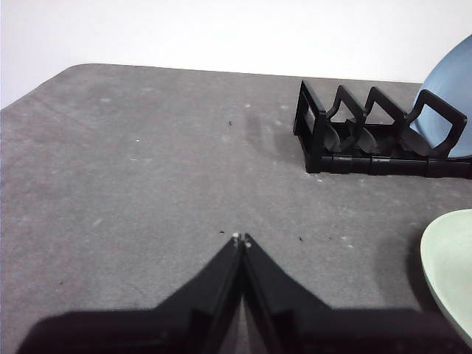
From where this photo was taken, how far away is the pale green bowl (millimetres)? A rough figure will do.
300
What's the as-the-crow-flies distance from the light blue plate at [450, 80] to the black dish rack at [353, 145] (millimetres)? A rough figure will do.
203
